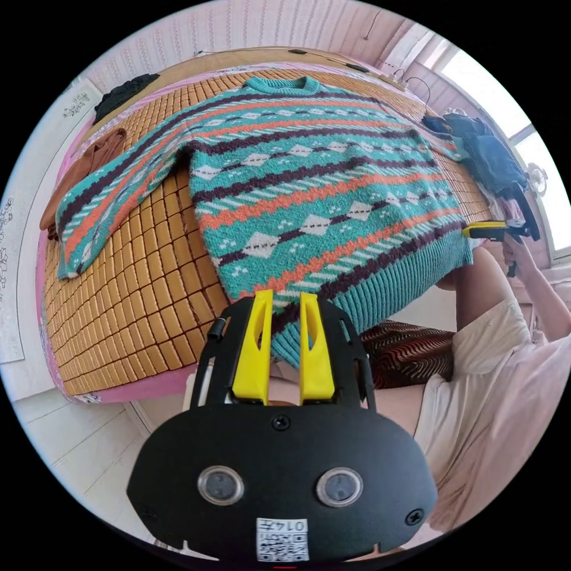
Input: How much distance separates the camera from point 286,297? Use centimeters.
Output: 17.9 cm
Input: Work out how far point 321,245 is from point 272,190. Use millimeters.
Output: 94 mm
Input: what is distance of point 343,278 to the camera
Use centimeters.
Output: 19.0 cm
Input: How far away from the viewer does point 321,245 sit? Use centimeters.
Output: 19.0 cm
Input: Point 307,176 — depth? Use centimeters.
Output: 19.9 cm
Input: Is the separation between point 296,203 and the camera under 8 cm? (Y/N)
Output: N
